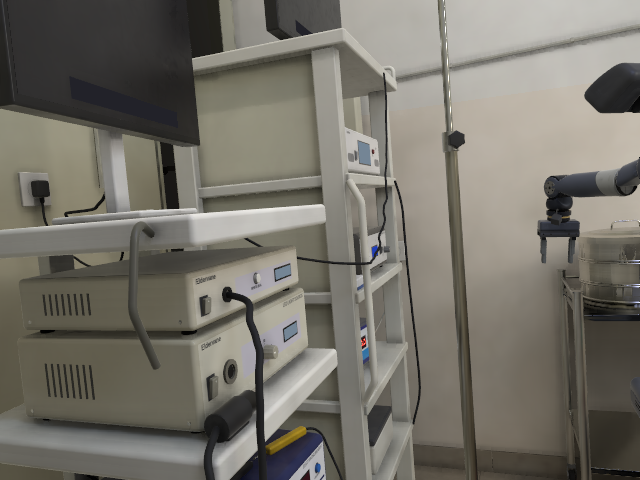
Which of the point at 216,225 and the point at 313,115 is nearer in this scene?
the point at 216,225

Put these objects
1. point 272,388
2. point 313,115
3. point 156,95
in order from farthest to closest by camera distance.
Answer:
point 313,115 → point 156,95 → point 272,388

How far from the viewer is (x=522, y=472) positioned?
2.062 meters

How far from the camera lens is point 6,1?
2.031ft

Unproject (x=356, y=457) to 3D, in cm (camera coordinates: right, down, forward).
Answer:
(9.0, 53.9, 127.0)

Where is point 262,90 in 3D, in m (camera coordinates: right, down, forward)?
(-0.145, -0.377, 1.292)

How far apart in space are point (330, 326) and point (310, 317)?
5.7cm

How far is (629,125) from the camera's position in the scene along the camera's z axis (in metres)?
1.837

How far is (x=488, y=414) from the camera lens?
6.878ft

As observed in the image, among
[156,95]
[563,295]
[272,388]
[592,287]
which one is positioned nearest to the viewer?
[272,388]

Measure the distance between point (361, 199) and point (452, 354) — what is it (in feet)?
3.895

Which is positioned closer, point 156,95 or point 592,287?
point 156,95

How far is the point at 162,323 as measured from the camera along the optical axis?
69.8 centimetres

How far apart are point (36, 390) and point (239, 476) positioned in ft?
1.153

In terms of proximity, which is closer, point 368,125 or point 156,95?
point 156,95

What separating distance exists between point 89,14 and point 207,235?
0.424 m

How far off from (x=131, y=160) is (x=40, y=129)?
0.338 metres

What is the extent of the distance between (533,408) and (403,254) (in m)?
0.794

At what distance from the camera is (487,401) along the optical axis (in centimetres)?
209.3

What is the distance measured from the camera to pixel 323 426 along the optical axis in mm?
1320

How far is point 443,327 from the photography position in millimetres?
2126

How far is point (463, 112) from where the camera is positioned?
2023 mm

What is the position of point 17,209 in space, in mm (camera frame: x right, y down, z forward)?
(-729, -74, 1235)
